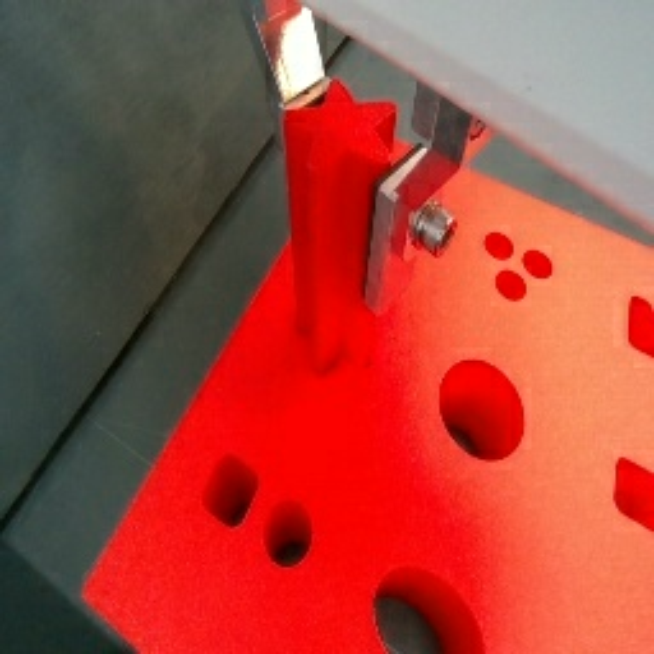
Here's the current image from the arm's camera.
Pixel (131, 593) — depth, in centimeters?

13.3 centimetres

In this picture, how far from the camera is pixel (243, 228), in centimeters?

28.3 centimetres

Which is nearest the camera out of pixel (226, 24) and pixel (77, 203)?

pixel (77, 203)

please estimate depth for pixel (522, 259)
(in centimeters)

20.7 centimetres

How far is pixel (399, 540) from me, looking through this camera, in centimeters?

14.1 centimetres

